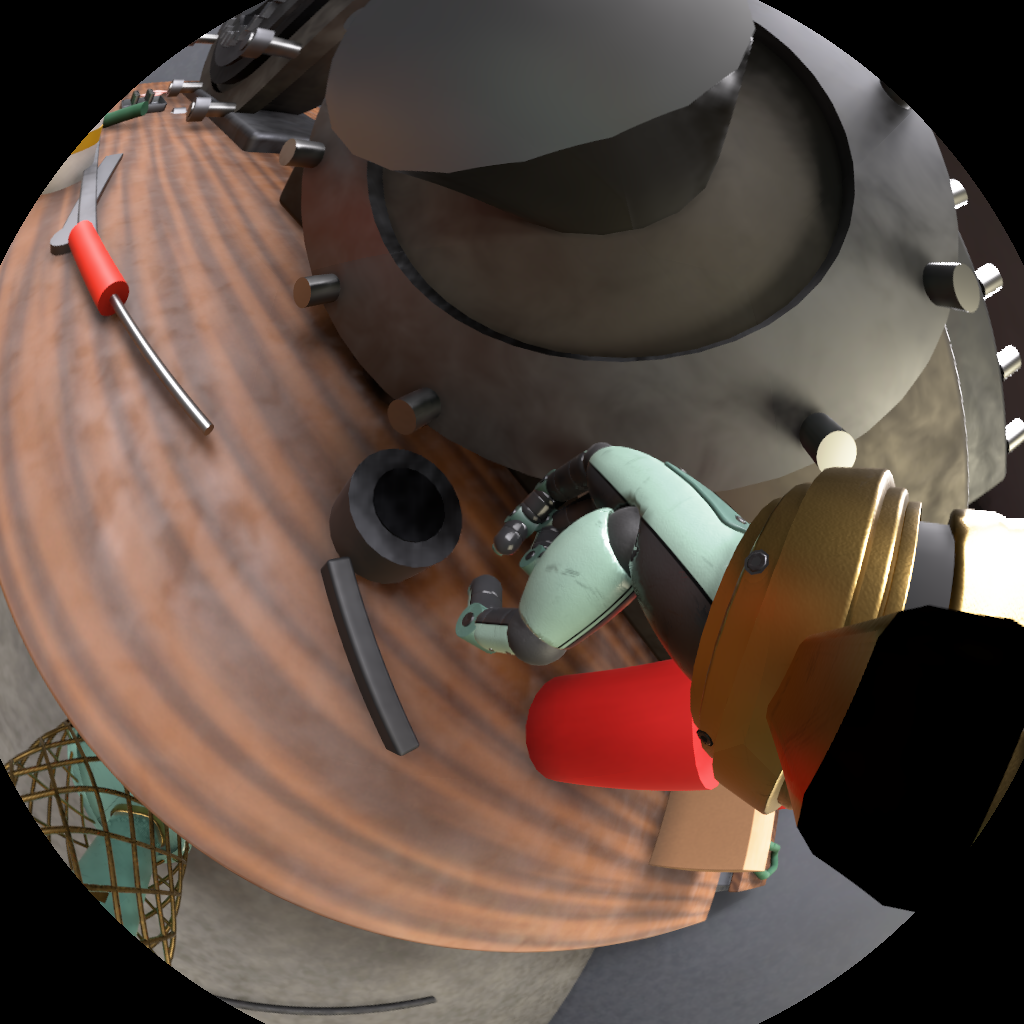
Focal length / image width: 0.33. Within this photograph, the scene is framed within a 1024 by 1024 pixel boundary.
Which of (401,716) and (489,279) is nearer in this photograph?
(401,716)

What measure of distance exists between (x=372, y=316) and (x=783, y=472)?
350 millimetres

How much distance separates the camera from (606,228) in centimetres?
15.5

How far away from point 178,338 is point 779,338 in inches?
18.01

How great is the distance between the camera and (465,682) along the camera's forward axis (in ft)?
0.85

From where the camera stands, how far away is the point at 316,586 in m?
0.21

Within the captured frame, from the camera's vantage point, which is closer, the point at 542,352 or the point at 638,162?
the point at 638,162

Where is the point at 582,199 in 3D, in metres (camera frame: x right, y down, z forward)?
(0.031, -0.138, 0.105)

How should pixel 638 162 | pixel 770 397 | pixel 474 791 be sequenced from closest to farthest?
pixel 638 162
pixel 770 397
pixel 474 791

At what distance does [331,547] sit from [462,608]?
0.12 metres

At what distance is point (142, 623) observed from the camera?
4.36 inches

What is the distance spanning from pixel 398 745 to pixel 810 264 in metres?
0.41

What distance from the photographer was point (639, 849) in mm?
290

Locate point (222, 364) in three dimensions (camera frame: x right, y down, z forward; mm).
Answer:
(-248, -126, 200)

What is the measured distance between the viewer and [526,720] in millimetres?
282

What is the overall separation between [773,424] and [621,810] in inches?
18.09

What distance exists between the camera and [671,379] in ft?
0.63

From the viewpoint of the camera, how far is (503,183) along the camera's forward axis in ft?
0.29

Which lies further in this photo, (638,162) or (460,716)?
(460,716)

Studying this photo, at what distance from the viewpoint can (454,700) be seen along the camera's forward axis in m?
0.24

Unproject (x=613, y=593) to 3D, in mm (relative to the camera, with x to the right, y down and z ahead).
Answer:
(24, 19, 76)

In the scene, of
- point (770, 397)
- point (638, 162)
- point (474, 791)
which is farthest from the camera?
point (474, 791)

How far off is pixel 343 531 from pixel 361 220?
26.3 centimetres
